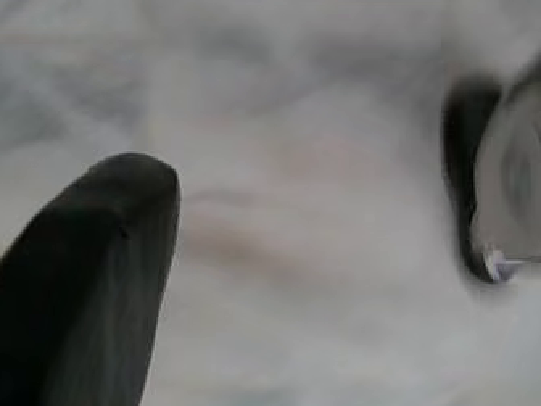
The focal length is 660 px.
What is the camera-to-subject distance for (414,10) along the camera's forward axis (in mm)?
586

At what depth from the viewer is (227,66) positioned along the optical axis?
63.9cm

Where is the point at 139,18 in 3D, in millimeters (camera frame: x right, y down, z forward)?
(-128, -181, 646)

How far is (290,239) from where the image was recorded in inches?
26.70

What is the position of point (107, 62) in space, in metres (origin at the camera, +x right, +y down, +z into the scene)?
(-0.163, -0.142, 0.668)

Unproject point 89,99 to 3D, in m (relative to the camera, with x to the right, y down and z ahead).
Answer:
(-0.183, -0.107, 0.686)

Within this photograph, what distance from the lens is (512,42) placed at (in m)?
0.57

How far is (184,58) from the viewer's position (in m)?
0.65

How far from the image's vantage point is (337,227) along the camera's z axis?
0.66 m

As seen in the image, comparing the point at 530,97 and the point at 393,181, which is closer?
the point at 530,97

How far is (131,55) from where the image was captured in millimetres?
659

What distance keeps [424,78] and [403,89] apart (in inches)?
0.89

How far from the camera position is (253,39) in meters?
0.63

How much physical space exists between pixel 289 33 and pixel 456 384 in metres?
0.40

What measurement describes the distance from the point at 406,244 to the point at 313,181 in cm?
11.2

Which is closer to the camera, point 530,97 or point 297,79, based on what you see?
point 530,97

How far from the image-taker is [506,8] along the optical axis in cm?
56.8

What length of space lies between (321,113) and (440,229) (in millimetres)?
164

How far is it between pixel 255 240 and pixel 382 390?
0.21 meters

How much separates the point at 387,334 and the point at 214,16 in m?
0.36
